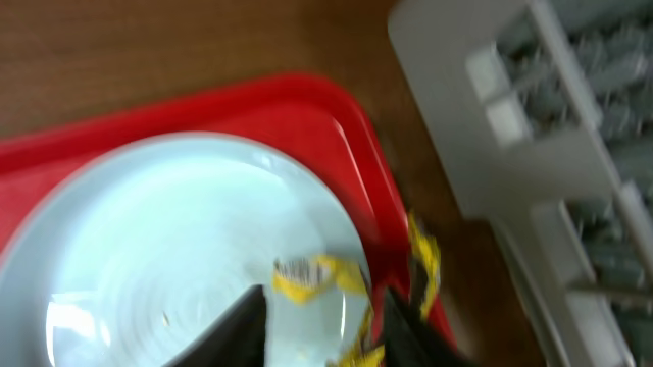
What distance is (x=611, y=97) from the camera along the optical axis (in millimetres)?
245

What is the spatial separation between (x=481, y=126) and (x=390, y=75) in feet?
0.27

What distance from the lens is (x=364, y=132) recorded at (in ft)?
0.69

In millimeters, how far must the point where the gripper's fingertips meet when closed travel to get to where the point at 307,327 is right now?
107

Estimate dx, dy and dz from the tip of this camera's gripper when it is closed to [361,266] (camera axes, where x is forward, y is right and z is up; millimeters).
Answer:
(96, 21, -14)

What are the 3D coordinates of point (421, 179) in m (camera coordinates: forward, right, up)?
(0.236, 0.067, 0.003)

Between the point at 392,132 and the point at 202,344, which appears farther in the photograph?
the point at 392,132

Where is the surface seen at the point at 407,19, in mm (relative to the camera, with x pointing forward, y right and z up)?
(221, 54, 110)

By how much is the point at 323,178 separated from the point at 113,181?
121 mm

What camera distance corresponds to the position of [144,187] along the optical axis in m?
0.18

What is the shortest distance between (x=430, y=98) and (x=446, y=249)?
105 millimetres

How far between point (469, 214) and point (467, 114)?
72 millimetres

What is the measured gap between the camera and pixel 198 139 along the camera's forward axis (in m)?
0.19

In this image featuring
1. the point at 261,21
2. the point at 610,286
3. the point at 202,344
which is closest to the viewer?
the point at 202,344

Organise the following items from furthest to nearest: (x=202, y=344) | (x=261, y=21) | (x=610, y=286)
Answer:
(x=261, y=21)
(x=610, y=286)
(x=202, y=344)

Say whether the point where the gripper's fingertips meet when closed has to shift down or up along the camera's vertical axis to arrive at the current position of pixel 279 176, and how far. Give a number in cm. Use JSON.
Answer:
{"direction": "up", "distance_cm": 3.8}

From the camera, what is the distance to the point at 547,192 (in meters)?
0.17

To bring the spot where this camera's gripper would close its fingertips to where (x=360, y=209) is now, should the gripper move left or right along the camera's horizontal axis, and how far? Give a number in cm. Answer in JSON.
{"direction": "right", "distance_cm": 2.3}

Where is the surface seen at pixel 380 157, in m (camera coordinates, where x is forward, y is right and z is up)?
(0.209, 0.033, 0.017)

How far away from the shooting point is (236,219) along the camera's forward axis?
19.4 cm

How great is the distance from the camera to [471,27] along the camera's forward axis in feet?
0.58

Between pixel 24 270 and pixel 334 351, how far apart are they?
162 mm

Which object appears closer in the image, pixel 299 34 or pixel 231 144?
pixel 231 144

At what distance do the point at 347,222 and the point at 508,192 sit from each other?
0.316 feet

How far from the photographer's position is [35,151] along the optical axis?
0.17m

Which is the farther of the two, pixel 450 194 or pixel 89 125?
pixel 450 194

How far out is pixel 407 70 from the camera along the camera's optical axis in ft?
0.78
